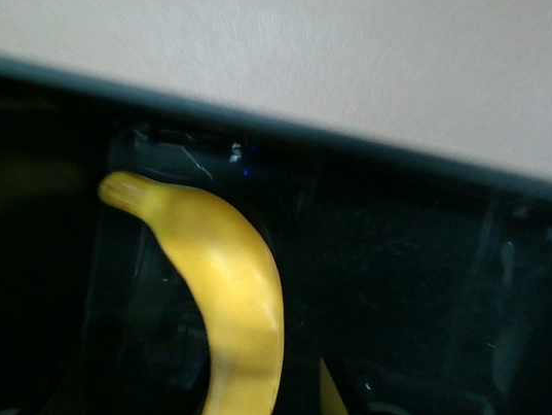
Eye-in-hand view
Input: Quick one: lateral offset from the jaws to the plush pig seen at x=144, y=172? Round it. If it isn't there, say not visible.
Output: not visible
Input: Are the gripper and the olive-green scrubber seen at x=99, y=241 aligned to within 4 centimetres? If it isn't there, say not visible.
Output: not visible
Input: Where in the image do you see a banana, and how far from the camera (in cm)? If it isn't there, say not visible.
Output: x=227, y=305, 17 centimetres
